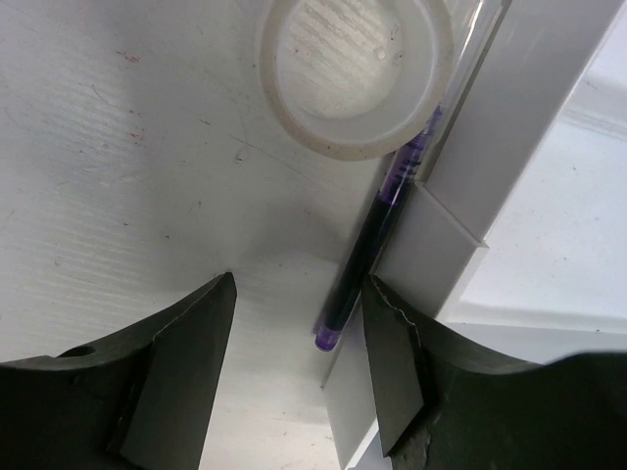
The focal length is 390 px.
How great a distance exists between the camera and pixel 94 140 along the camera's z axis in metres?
0.11

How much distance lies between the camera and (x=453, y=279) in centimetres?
11.3

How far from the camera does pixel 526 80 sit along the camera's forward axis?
0.10 m

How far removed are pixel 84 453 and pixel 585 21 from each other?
0.425 feet

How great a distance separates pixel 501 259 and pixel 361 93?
0.10 meters

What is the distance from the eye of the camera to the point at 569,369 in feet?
0.12

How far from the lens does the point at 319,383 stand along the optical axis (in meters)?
0.20

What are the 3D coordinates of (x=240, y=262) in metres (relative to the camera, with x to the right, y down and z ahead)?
(-0.027, 0.008, 0.144)

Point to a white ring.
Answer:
[353,73]

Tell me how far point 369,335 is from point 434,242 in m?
0.04

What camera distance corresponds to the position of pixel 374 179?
0.14 metres

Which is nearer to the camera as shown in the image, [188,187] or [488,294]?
[188,187]

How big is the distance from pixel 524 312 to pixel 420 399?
0.487ft

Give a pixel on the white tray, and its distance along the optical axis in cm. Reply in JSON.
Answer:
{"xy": [509, 117], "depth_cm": 10.2}

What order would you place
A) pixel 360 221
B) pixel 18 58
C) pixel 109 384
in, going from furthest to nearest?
pixel 360 221 → pixel 18 58 → pixel 109 384

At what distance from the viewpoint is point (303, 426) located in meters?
0.22

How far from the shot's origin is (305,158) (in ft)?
0.41

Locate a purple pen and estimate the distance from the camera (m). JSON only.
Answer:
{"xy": [377, 235], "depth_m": 0.144}

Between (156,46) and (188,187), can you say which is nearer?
(156,46)

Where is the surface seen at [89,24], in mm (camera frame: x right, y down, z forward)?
(-56, -54, 94)
